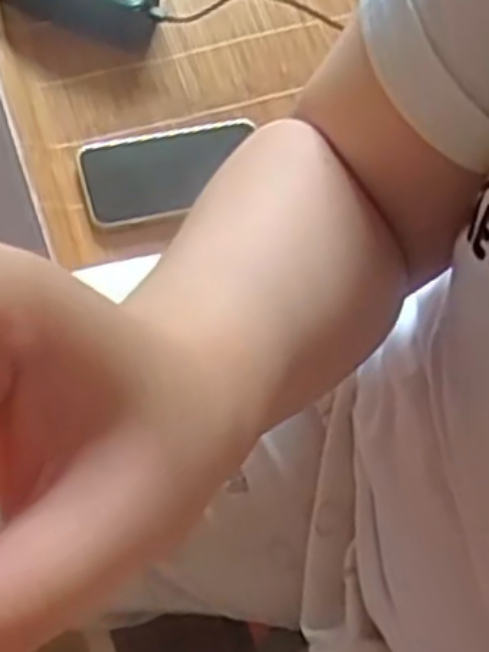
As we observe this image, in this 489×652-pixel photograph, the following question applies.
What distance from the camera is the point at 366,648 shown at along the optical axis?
1.478 ft

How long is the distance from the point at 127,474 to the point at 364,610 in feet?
1.03

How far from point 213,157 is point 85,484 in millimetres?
591

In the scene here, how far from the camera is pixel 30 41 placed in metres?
0.78

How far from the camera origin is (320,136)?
394mm

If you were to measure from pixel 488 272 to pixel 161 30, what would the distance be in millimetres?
524

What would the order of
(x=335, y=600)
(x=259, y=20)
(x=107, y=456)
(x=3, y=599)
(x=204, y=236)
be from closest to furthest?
1. (x=3, y=599)
2. (x=107, y=456)
3. (x=204, y=236)
4. (x=335, y=600)
5. (x=259, y=20)

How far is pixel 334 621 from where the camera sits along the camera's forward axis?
1.609 ft

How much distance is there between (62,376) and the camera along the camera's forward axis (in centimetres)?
17.4

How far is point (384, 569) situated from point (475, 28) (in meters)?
0.25

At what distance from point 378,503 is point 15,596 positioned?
12.63 inches

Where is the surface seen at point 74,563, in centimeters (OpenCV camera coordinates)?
(-3.0, 4.1, 16.3)

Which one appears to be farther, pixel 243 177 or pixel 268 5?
pixel 268 5

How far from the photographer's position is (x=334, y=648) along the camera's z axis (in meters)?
0.47

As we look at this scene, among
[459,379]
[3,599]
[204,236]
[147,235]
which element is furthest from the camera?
[147,235]

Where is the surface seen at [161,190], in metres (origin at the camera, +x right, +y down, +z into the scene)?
(-0.063, -0.103, 0.726)

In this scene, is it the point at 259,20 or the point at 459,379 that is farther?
the point at 259,20

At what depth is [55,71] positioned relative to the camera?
771 millimetres

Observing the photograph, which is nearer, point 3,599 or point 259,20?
point 3,599

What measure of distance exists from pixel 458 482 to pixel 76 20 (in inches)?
21.83

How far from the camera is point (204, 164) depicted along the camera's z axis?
73.9 cm

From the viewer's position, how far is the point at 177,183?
0.73 metres

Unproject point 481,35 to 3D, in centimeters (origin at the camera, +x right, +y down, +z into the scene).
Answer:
(7.7, -9.5, 31.8)
